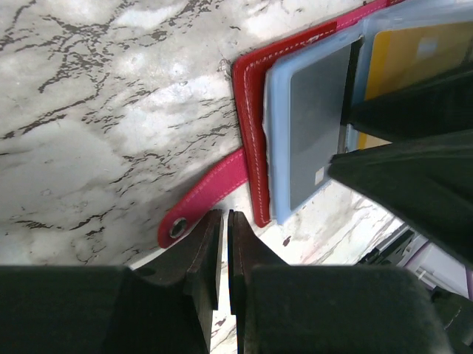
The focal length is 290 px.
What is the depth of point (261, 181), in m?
0.152
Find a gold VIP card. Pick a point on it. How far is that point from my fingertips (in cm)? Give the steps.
Where the fingertips would meet: at (225, 217), depth ≈ 14.9 cm
Gold VIP card: at (409, 55), depth ≈ 14.7 cm
Ahead = object depth - fingertip depth = 14.7 - 14.9 = -0.2 cm
Right of the fingertips ≈ 9.4 cm
Down from the fingertips ≈ -8.3 cm
Straight-line distance = sqrt(ahead^2 + right^2 + down^2) = sqrt((-0.2)^2 + 9.4^2 + (-8.3)^2) = 12.5 cm
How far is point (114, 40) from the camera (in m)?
0.086
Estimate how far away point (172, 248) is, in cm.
9.4
